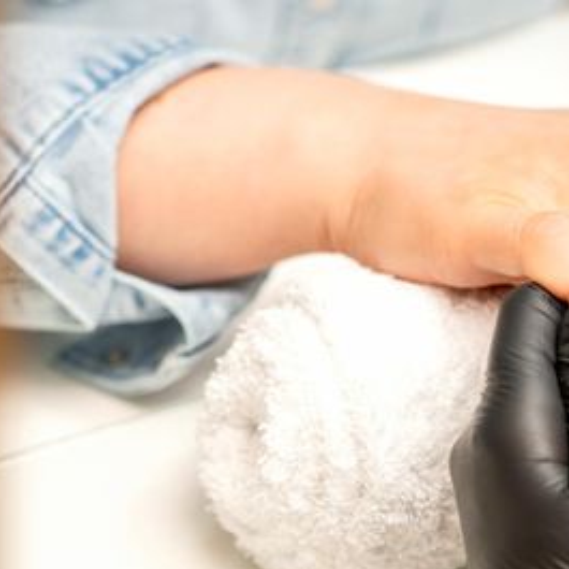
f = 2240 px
d(the denim cuff at (76, 202), the folded terry towel at (346, 424)) (mm): 139
